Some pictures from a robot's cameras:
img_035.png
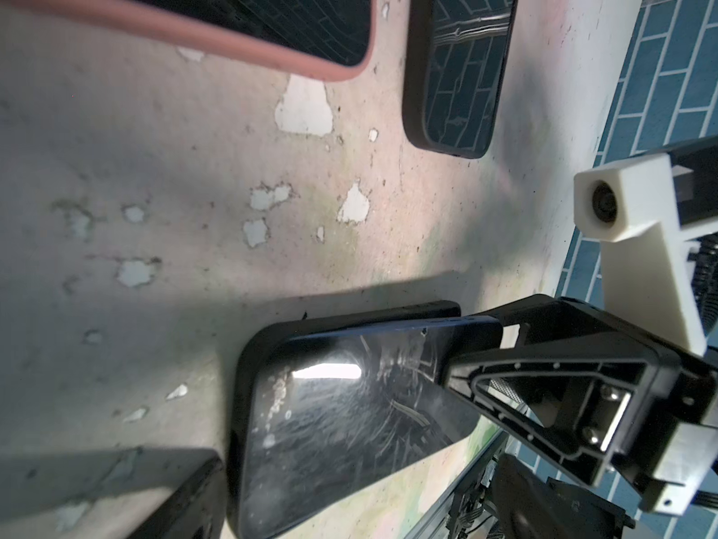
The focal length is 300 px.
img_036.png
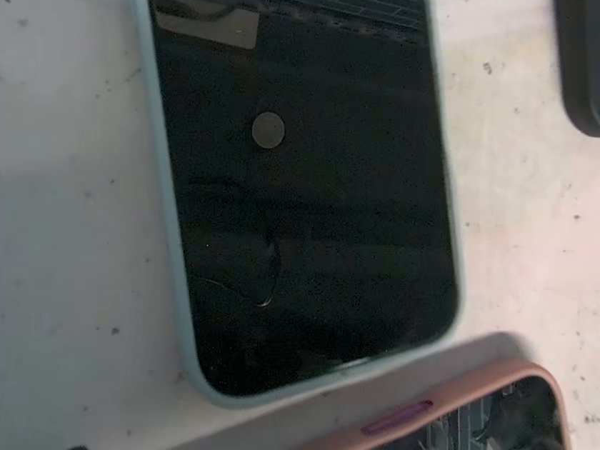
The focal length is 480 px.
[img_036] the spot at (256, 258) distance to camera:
4.3 in
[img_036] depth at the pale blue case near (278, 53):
4.3 in
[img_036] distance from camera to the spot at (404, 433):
4.9 in
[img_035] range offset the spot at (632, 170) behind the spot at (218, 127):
1.7 in
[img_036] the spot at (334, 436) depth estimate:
5.0 in
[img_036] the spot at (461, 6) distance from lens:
5.4 in
